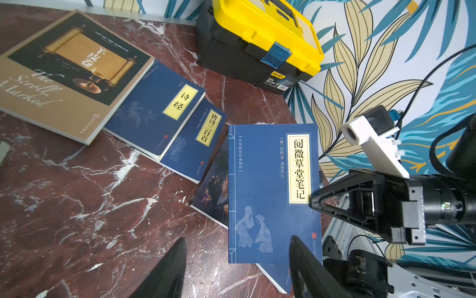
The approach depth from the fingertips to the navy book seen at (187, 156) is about 225 millimetres.
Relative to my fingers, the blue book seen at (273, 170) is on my right.
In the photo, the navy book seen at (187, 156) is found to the left of the gripper.
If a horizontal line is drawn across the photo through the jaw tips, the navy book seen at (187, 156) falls above it.
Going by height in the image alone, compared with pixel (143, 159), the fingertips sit lower.
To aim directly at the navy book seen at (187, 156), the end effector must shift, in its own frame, down.
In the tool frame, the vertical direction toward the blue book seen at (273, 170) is down.
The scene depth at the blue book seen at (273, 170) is 240 millimetres.
